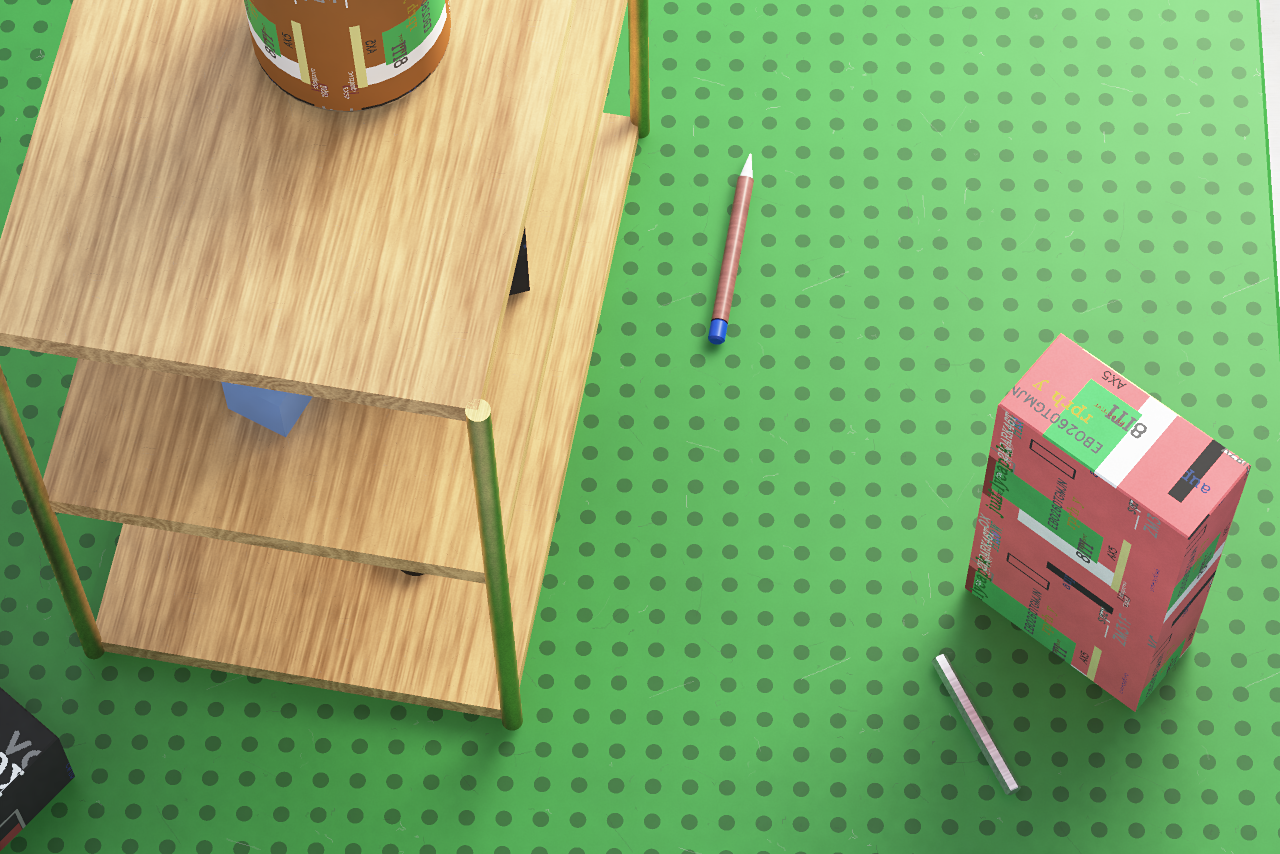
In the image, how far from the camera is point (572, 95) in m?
1.46

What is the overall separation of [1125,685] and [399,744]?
0.31 metres

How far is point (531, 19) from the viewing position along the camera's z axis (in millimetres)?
1311

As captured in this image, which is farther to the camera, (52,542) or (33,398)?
(33,398)

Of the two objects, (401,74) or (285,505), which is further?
(285,505)

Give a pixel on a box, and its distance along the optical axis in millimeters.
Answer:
[1101,521], 1382 millimeters

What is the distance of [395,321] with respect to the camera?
4.115ft

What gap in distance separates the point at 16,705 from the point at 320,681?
0.13m

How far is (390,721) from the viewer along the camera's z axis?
150.1 cm

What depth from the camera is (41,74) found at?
1648 mm

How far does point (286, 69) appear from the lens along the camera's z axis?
1.27 meters

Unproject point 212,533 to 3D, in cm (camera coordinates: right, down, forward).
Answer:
(-16.8, 4.2, 138.0)

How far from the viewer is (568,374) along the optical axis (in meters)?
1.56

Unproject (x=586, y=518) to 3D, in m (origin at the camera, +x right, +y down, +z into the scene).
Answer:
(-0.023, 0.040, 1.543)

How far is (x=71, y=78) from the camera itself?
1.30 m

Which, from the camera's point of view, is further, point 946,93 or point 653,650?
point 946,93

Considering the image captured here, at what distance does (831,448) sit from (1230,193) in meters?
0.23

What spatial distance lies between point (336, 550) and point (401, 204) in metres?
0.16
